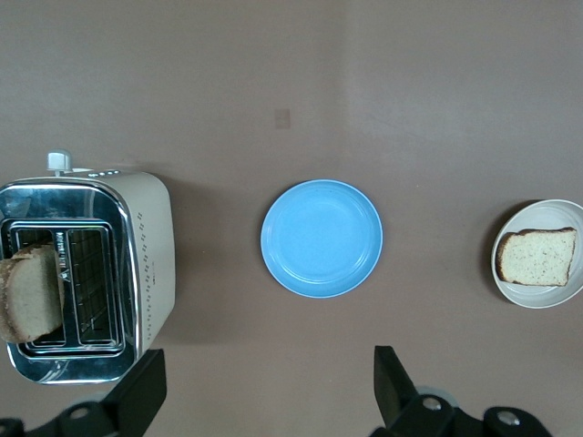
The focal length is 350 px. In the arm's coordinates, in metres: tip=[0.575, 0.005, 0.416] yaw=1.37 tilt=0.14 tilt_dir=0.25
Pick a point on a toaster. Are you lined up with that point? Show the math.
Toaster: pixel (150, 264)
Going straight down, the gripper lands at: (271, 208)
Gap right in the picture ≈ -0.155 m
Gap up in the picture ≈ -0.048 m
Picture right, in the arm's axes = (cos(yaw), sin(yaw)) = (cos(1.37), sin(1.37)) = (0.199, 0.980)
Picture up, in the arm's axes = (-sin(yaw), cos(yaw)) = (-0.980, 0.199)
Move = gap right · picture right + gap up · picture up = -0.155 · (0.199, 0.980) + (-0.048) · (-0.980, 0.199) = (0.016, -0.161) m
Target = tip + move = (0.575, 0.005) + (0.016, -0.161) = (0.591, -0.156) m
Distance to move = √(0.016² + (-0.161)²) = 0.162 m
Lined up (within 0.02 m)? 0.162 ≥ 0.02, so no
